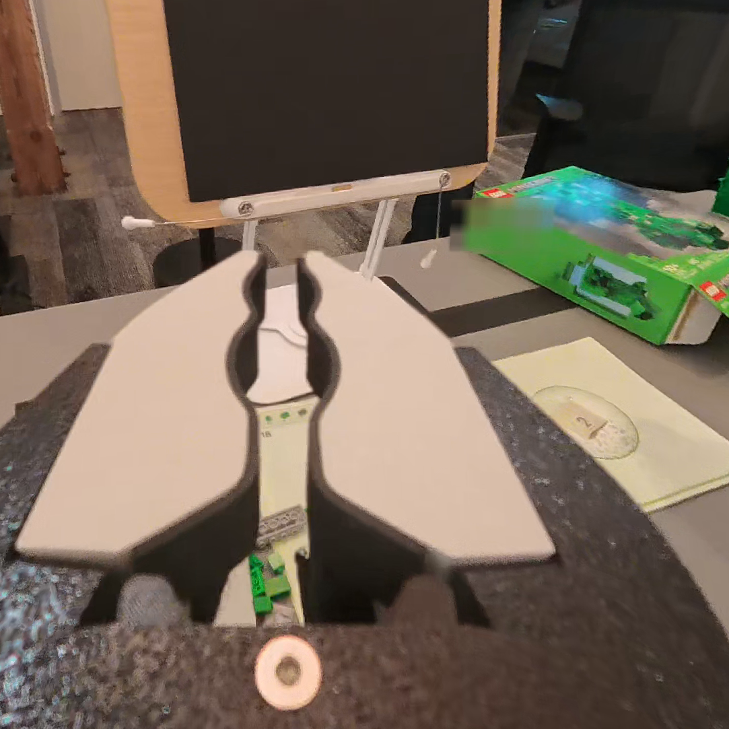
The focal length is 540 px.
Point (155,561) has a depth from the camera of 6 centimetres.
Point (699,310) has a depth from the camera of 59 centimetres.
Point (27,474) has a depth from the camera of 7 centimetres.
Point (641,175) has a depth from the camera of 154 centimetres.
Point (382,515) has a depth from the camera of 7 centimetres.
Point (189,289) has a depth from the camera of 11 centimetres.
